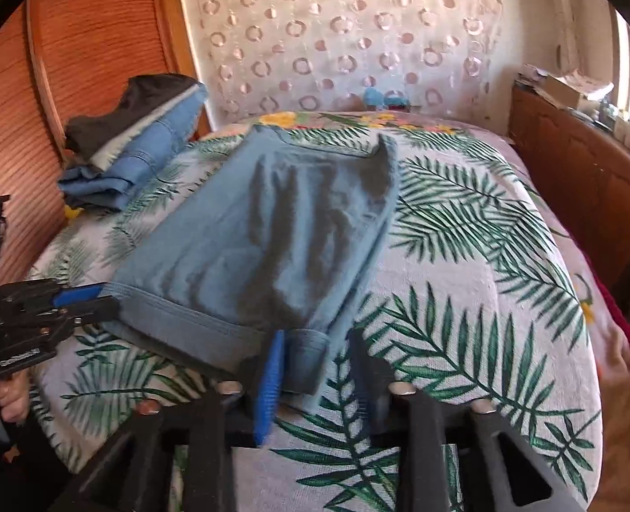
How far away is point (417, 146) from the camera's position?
1.158 feet

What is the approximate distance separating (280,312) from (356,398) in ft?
0.221

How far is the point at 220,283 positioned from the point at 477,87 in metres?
2.081

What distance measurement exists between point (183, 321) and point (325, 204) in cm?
15.2

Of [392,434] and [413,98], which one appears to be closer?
[392,434]

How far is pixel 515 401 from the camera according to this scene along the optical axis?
10.9 cm

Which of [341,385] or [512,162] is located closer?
[341,385]

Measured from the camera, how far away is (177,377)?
14.8 centimetres

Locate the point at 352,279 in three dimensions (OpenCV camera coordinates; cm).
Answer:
(2.4, 1.5, 18.1)

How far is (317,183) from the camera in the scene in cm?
27.3

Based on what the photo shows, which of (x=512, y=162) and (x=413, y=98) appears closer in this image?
(x=512, y=162)

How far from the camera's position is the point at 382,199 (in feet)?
0.796

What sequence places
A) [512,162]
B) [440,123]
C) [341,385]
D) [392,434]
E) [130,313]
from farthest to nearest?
[440,123]
[512,162]
[130,313]
[341,385]
[392,434]

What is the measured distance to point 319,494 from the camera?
0.094 meters

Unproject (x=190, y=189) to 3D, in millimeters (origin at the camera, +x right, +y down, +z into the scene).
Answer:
(-156, -85, 320)

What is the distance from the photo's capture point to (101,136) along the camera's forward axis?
0.274 meters

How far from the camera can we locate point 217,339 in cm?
15.7

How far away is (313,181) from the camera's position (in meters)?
0.277

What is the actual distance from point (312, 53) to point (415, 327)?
2061 mm

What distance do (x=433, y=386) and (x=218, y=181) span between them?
0.275m

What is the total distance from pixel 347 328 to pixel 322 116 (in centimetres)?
134.0

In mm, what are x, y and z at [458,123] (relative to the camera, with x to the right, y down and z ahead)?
(719, -680, 1156)

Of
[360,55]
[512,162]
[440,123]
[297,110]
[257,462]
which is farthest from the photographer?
[297,110]
